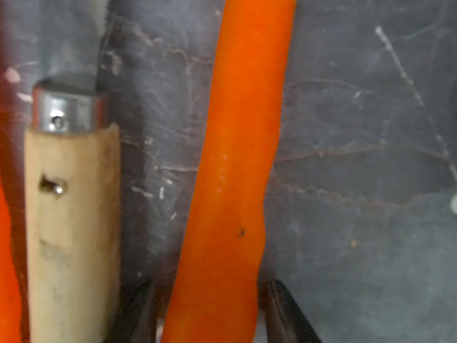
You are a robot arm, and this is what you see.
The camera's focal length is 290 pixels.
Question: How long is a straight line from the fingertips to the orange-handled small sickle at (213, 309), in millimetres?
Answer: Around 18 mm, I'd say.

